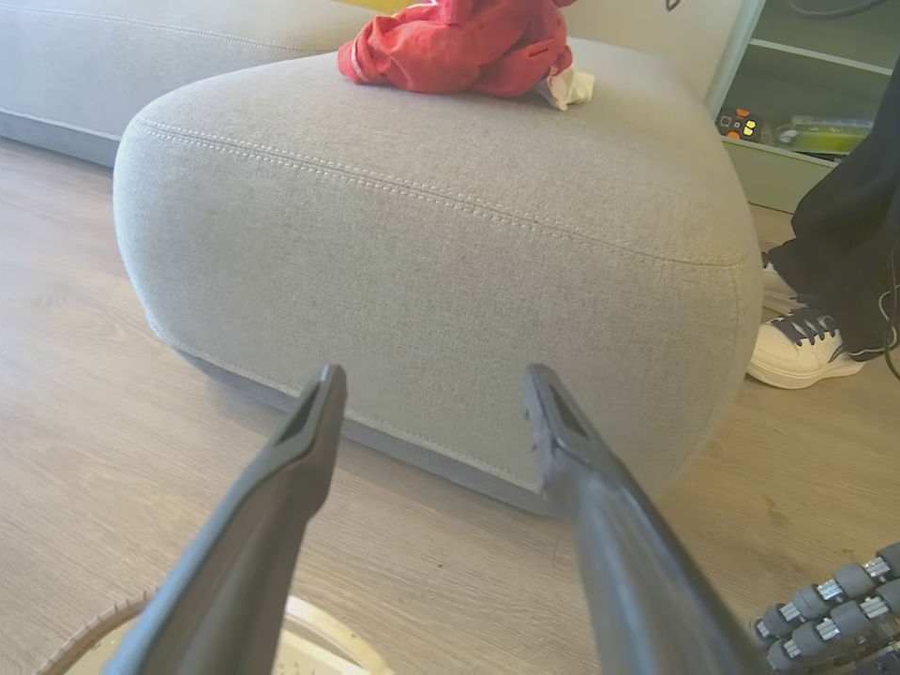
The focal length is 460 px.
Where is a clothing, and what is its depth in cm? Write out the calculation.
Pixel: (451, 46)
Edges: (338, 48), (570, 48)
Span in the image = 570 − 338 = 232 px
Actual span ≈ 20.1 cm
Depth = focal length × actual span / span in the image = 460 × 20.1 / 232 = 39.9 cm
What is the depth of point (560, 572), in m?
0.45
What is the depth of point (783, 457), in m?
0.62
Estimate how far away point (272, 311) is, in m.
0.39
